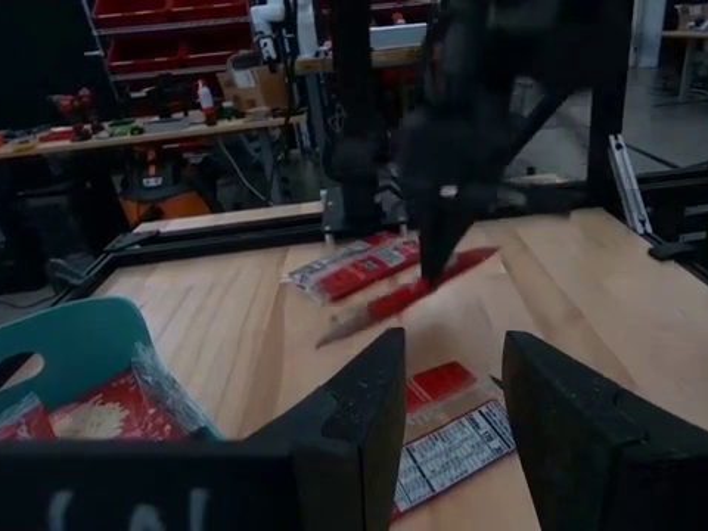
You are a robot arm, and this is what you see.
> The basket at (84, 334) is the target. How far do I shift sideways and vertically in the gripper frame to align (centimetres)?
left by 24.3 cm; down by 9.9 cm
